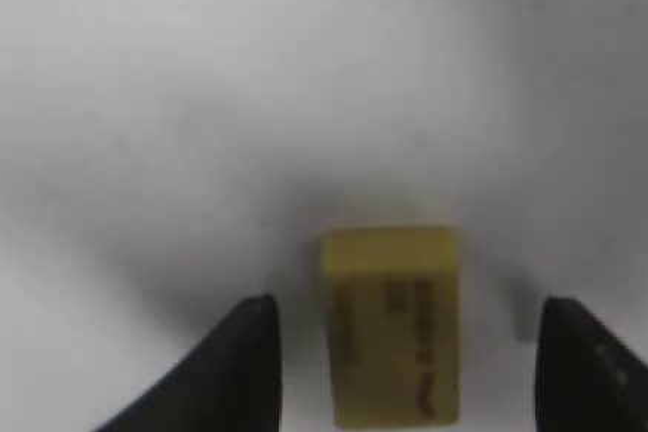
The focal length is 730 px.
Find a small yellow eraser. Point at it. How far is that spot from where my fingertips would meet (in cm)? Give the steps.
Where the fingertips would meet: at (408, 371), depth ≈ 12.0 cm
Small yellow eraser: at (393, 278), depth ≈ 11.3 cm
Ahead = object depth - fingertip depth = 11.3 - 12.0 = -0.7 cm
Right of the fingertips ≈ -0.2 cm
Down from the fingertips ≈ -1.6 cm
Distance = sqrt(ahead^2 + right^2 + down^2) = sqrt((-0.7)^2 + (-0.2)^2 + (-1.6)^2) = 1.8 cm
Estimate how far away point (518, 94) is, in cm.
11.3
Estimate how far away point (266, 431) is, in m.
0.11
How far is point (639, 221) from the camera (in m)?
0.12
